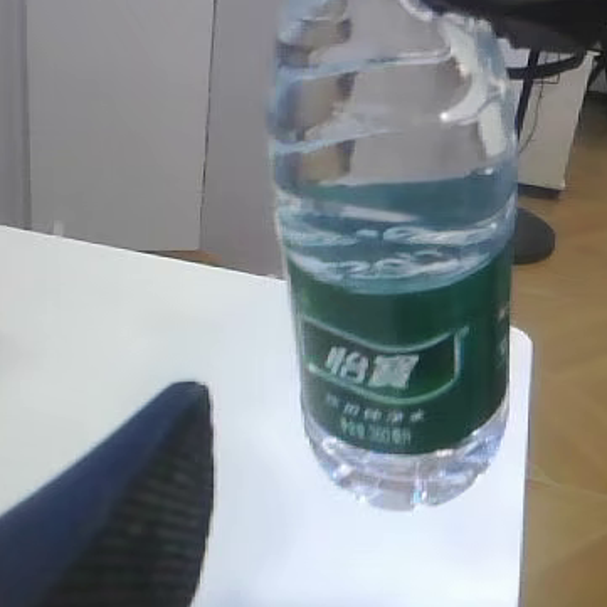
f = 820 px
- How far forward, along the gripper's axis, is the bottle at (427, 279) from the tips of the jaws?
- 10.0 cm.
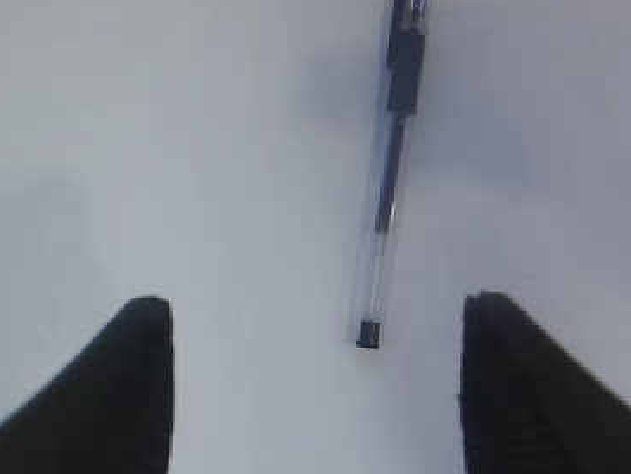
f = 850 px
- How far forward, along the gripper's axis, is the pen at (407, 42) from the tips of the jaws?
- 19.9 cm.
